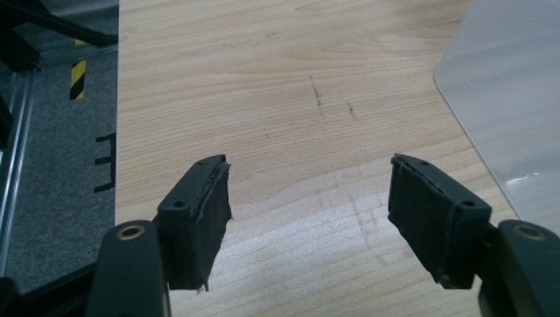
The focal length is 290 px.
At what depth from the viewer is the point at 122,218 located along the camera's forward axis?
0.18 m

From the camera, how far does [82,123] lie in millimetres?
952

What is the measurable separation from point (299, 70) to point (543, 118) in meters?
0.15

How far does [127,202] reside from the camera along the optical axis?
0.602 ft

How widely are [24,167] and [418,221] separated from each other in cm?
116.8

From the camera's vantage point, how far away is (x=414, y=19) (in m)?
0.25

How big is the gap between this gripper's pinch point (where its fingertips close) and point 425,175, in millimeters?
43

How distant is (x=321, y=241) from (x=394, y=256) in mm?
42

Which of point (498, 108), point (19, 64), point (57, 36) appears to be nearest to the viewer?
point (498, 108)

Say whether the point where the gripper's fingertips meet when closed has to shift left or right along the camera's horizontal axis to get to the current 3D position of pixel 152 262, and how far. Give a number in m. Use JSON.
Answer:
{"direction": "left", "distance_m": 0.036}

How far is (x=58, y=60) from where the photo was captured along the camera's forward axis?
108.8 cm

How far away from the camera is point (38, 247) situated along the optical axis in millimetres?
782

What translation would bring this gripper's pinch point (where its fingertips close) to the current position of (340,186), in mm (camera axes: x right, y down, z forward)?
(28, 12, 69)

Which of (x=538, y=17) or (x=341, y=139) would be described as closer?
(x=538, y=17)

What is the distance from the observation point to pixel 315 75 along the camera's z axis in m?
0.22

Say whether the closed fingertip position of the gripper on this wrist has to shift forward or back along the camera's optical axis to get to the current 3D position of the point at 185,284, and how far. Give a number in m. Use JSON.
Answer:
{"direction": "back", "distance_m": 0.039}

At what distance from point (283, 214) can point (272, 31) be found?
0.16 metres

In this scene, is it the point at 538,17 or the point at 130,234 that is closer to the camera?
the point at 130,234

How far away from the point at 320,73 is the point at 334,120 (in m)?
0.04

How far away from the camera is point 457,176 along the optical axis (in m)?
0.18

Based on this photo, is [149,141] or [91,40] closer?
[149,141]

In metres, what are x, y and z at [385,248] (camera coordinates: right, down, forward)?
(0.061, 0.053, 0.164)

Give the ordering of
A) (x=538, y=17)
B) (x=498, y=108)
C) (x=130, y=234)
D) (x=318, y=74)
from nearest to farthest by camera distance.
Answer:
(x=130, y=234) → (x=538, y=17) → (x=498, y=108) → (x=318, y=74)

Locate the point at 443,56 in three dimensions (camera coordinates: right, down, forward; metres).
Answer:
(0.119, -0.074, 0.206)

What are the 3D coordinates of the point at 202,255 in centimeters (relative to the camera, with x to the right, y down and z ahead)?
(-2.0, 2.6, 7.5)

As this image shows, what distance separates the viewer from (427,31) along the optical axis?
239mm

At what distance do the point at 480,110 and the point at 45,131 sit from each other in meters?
1.19
